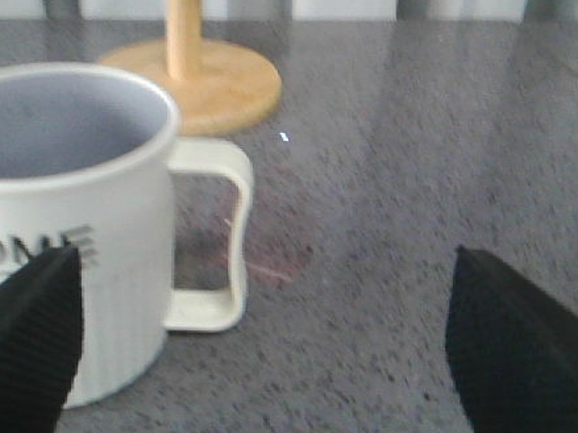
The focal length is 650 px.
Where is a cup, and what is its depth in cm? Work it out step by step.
Pixel: (32, 157)
Endpoints: (44, 63), (139, 374)
Size in pixels = sqrt((139 - 44)^2 + (374 - 63)^2) = 325 px
Actual size ≈ 11.8 cm
Depth = focal length * actual size / size in pixels = 650 * 11.8 / 325 = 23.6 cm
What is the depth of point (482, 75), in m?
0.489
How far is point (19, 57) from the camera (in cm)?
48.1
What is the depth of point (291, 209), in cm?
33.1
